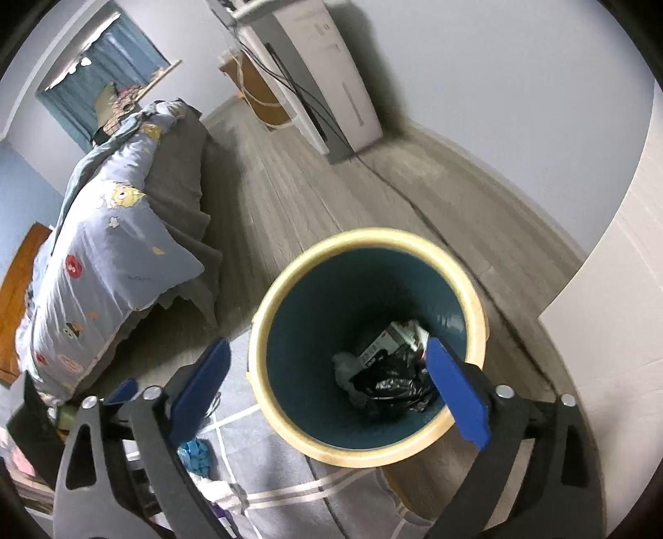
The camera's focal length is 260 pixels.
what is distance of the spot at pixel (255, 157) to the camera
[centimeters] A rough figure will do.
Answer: Depth: 115 centimeters.
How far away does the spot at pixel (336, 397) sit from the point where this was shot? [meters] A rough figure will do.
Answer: It's roughly 0.37 meters from the lens.
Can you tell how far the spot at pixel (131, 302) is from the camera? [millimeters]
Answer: Roughly 520 millimeters.
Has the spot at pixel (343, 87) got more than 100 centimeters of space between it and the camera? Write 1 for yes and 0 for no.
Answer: 0
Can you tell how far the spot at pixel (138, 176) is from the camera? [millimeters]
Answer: About 556 millimeters from the camera.
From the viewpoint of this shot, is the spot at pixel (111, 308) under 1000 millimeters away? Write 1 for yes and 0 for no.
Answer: 1
